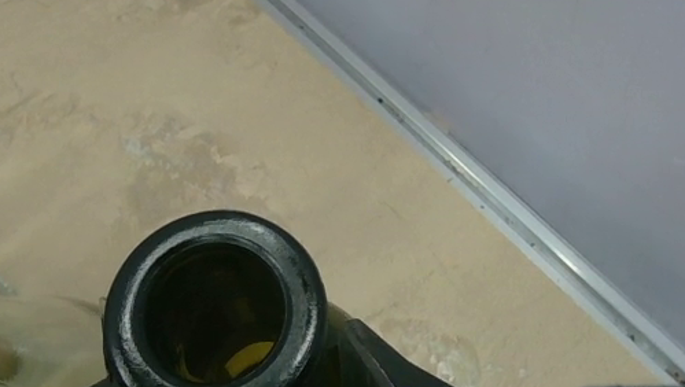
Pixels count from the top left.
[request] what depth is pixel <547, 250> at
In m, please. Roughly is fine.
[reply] 0.42m
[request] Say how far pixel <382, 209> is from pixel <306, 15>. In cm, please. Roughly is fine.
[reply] 21cm
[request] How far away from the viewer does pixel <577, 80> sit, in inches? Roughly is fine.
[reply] 14in
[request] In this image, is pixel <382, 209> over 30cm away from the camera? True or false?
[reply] true
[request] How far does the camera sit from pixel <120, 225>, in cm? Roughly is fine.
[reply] 39cm
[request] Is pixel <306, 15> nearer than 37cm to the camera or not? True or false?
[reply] false
